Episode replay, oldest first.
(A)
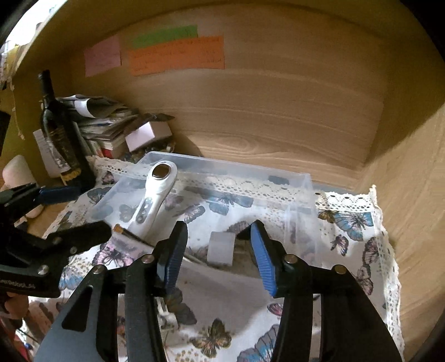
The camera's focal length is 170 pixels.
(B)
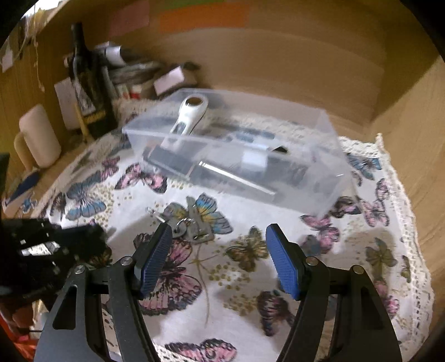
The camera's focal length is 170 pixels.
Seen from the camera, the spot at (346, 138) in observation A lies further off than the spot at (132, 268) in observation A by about 19 centimetres.
